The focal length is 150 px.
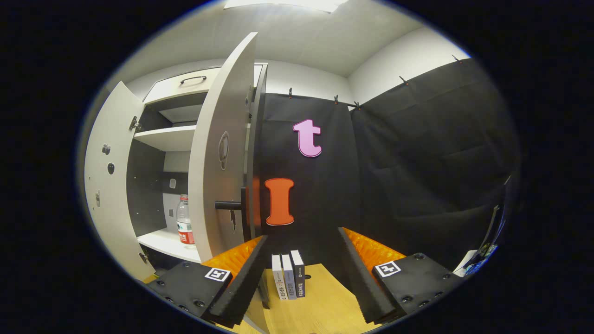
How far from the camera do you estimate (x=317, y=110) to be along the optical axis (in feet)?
3.72

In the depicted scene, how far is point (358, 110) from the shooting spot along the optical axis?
1.18m

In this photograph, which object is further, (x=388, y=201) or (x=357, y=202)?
(x=357, y=202)

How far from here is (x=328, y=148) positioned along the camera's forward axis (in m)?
1.08

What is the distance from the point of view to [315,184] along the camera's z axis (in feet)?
3.32

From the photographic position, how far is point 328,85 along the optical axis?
170.3 centimetres

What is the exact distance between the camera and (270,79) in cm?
145.9

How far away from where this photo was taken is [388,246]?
2.495 ft

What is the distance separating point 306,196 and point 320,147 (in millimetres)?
419

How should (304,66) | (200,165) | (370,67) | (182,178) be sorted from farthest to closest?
(304,66) > (370,67) > (182,178) > (200,165)

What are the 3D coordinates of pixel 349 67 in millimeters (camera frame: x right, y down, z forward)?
(789, -1791, 1643)

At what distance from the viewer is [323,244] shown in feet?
3.13

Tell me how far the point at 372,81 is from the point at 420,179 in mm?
1519

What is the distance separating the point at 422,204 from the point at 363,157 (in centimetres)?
61.3

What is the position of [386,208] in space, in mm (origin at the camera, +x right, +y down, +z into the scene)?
(608, 292, 851)

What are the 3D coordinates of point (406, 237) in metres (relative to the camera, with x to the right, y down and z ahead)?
(0.685, 0.479, 0.657)

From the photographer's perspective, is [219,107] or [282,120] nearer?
[219,107]

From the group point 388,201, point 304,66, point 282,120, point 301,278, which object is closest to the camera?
point 301,278

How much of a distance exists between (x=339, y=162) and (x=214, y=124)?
1.03 meters

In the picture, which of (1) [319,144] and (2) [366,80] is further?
(2) [366,80]

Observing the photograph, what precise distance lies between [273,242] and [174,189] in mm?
721

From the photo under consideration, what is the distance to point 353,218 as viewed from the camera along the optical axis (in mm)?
1024

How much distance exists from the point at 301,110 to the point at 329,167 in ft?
1.84
